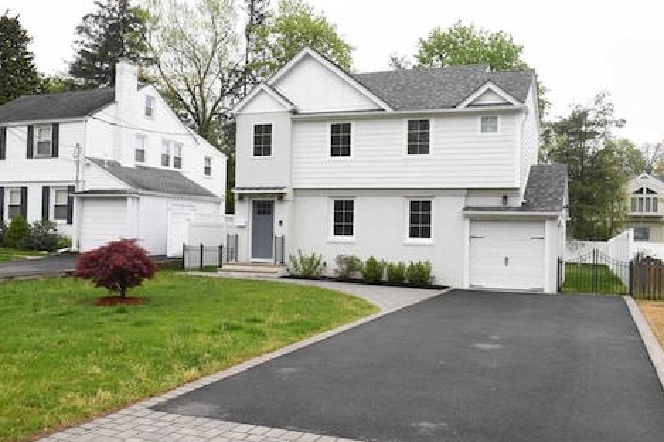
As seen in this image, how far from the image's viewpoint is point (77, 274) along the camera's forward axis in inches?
520

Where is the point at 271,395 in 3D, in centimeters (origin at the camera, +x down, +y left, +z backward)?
(193, 67, -668)

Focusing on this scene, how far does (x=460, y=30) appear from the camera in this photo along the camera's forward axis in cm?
4069

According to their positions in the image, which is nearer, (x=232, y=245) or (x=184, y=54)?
(x=232, y=245)

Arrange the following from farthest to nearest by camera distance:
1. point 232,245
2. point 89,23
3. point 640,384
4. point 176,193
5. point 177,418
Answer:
point 89,23
point 176,193
point 232,245
point 640,384
point 177,418

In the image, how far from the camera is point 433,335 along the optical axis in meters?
10.7

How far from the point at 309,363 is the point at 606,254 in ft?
88.7

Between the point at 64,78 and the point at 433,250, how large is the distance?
44.5m

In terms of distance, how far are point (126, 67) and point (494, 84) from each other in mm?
18968

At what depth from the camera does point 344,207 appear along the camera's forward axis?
71.4 ft

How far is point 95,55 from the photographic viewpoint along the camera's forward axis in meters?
51.5

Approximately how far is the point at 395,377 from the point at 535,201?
14.0 meters

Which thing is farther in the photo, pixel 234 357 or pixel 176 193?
pixel 176 193

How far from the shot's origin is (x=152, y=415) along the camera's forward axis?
596 centimetres

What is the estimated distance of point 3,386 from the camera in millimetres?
6590

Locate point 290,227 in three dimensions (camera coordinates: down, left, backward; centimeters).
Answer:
(24, 149, -2211)

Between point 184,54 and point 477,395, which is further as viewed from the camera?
point 184,54

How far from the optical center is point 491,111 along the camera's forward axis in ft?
64.0

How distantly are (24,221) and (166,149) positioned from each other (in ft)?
26.4

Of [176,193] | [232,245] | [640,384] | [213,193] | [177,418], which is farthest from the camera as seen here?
[213,193]

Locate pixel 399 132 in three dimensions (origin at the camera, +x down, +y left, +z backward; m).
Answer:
(-3.06, -2.35, -20.93)

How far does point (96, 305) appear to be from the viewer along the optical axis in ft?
43.2

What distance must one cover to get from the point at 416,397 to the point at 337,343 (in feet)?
10.6
